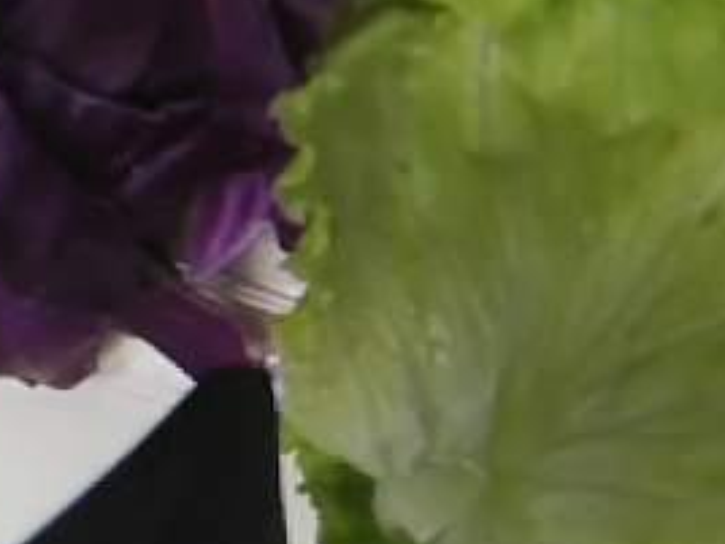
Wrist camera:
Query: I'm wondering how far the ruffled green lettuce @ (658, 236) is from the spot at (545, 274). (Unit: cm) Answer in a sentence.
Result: The segment joining the spot at (545, 274) and the ruffled green lettuce @ (658, 236) has a length of 1.4 cm.
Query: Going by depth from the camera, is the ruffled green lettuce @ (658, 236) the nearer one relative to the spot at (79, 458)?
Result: yes
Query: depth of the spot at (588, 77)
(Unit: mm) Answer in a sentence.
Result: Seen from the camera, the spot at (588, 77) lies at a depth of 131 mm.
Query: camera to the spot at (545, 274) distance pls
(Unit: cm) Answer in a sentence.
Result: Seen from the camera, the spot at (545, 274) lies at a depth of 14.5 cm.
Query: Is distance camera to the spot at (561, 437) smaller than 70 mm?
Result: no
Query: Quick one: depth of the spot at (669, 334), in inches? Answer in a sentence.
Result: The camera is separated from the spot at (669, 334) by 5.6 in.
